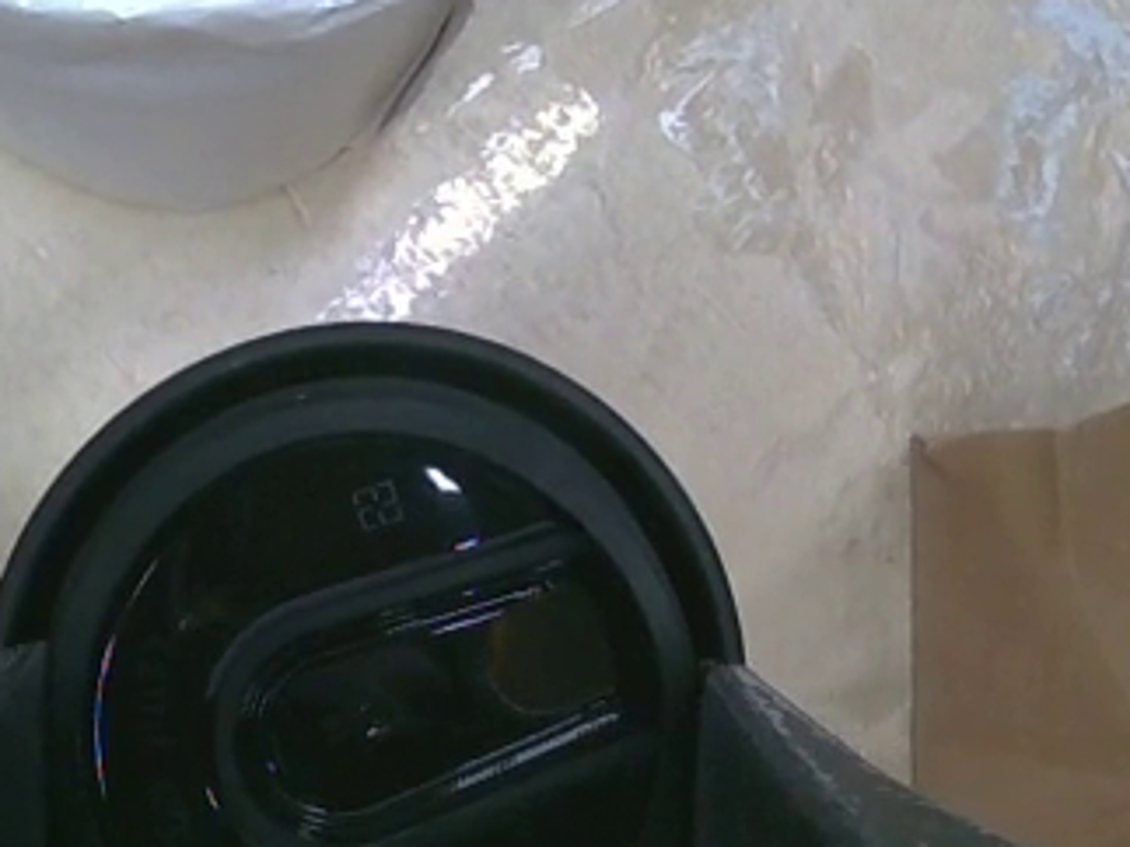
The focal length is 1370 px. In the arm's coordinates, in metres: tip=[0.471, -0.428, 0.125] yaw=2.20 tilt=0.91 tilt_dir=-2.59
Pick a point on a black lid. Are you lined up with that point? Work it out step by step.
Black lid: at (379, 610)
Spot straight below the gripper: (370, 687)
Offset right in the picture ≈ 0.001 m
Offset up in the picture ≈ 0.009 m
Picture right, in the arm's axes = (cos(yaw), sin(yaw)) = (cos(2.20), sin(2.20)) = (-0.589, 0.808)
Picture up, in the arm's axes = (-sin(yaw), cos(yaw)) = (-0.808, -0.589)
Move = offset right · picture right + offset up · picture up = 0.001 · (-0.589, 0.808) + 0.009 · (-0.808, -0.589) = (-0.008, -0.004) m
New position = tip + move = (0.471, -0.428) + (-0.008, -0.004) = (0.463, -0.432) m
Distance to move = √((-0.008)² + (-0.004)²) = 0.009 m
Lined up (within 0.02 m)? 0.009 < 0.02, so yes
